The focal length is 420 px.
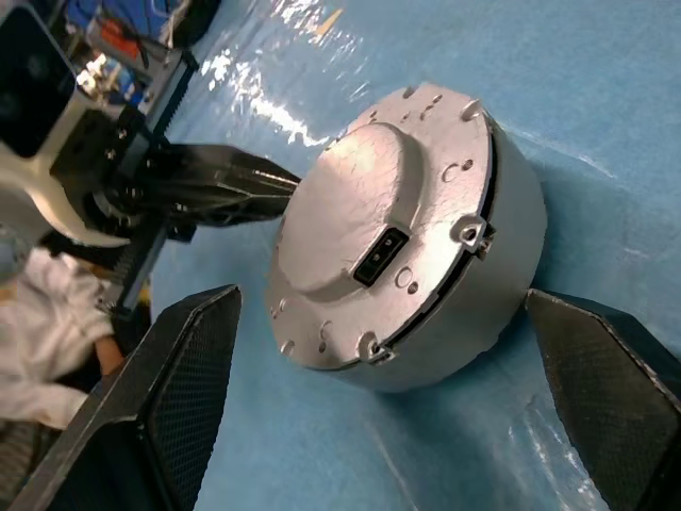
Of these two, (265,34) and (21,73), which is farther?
(265,34)

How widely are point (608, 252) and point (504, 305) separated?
3.5cm

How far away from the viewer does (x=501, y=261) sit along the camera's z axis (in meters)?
0.091

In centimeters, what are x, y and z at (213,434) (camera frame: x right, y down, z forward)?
(-2.3, 3.4, 8.2)

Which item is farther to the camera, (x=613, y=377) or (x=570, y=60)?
(x=570, y=60)

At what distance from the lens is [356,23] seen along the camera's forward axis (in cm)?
27.6

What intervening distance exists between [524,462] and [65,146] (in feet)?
0.602

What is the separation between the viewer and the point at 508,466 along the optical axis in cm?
10.3

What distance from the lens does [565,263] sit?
0.113 m

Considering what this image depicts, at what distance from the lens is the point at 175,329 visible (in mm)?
74

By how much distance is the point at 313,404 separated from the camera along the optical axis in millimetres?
163

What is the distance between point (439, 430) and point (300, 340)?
1.90 inches

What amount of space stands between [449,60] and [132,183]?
0.144m

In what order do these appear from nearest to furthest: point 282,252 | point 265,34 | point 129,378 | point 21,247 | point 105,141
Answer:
point 129,378 → point 282,252 → point 105,141 → point 21,247 → point 265,34

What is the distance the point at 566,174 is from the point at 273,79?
0.295m

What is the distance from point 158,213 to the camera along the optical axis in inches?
6.63

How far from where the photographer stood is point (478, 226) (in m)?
0.086

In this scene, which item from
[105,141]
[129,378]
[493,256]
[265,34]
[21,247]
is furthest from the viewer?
[265,34]

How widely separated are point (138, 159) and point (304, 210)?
84 mm

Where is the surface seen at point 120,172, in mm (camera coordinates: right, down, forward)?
(-81, -33, 160)

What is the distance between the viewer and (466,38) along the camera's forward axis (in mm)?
182

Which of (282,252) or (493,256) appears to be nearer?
(493,256)

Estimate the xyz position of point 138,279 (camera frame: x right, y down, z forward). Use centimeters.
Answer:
(-7.7, 0.8, 16.6)
